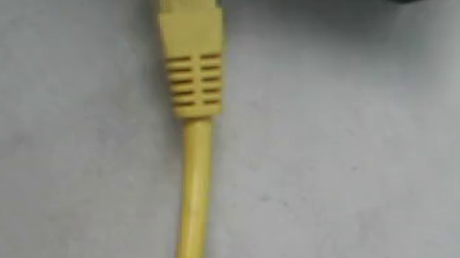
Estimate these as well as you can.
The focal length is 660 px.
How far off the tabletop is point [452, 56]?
0.0 centimeters.
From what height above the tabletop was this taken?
13.9 centimeters.
